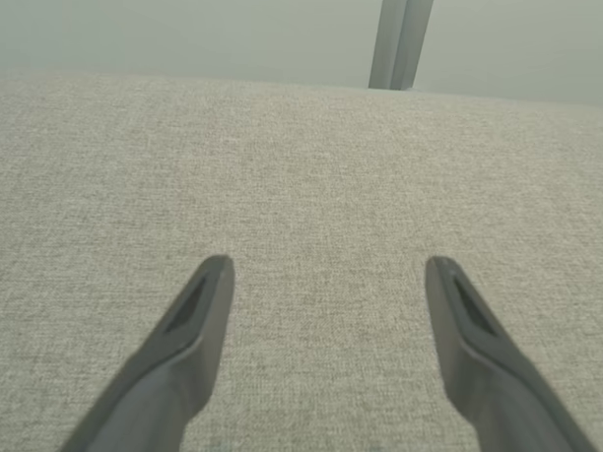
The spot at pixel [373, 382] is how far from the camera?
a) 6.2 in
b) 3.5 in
a) 6.2 in
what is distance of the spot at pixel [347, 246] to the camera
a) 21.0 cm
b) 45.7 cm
a) 21.0 cm
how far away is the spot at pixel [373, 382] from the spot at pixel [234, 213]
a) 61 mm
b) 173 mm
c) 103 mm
c) 103 mm
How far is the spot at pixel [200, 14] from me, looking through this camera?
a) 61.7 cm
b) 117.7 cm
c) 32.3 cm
a) 61.7 cm
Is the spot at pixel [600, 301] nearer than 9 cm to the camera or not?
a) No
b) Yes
a) No
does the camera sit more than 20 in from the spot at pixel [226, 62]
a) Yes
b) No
a) Yes
